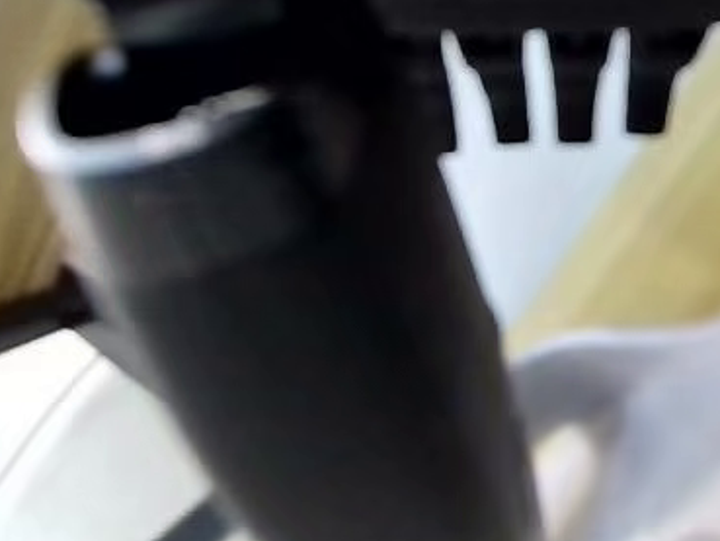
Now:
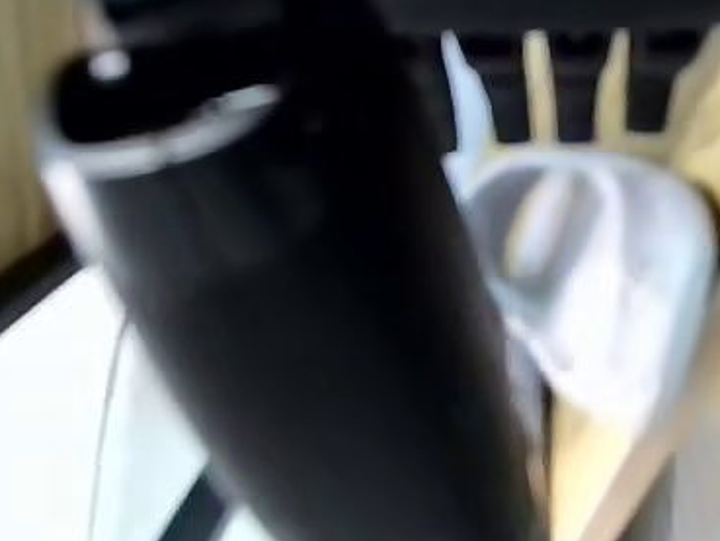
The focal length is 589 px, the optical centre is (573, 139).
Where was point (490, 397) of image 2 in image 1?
on the gripper
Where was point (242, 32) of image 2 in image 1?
on the gripper
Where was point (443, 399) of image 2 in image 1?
on the gripper
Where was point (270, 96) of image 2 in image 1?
on the gripper
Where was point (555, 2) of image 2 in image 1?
on the gripper
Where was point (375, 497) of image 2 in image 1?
on the gripper
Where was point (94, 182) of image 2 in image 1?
on the gripper
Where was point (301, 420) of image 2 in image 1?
on the gripper
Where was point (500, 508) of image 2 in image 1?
on the gripper
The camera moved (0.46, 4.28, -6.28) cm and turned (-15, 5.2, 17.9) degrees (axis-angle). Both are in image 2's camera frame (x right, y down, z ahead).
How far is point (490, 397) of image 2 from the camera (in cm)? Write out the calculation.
Match in image 1: it moves with the camera, so can't triangulate
Estimated depth ≈ 7.7 cm
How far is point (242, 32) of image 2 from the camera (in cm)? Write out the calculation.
Match in image 1: it moves with the camera, so can't triangulate
Estimated depth ≈ 5.4 cm
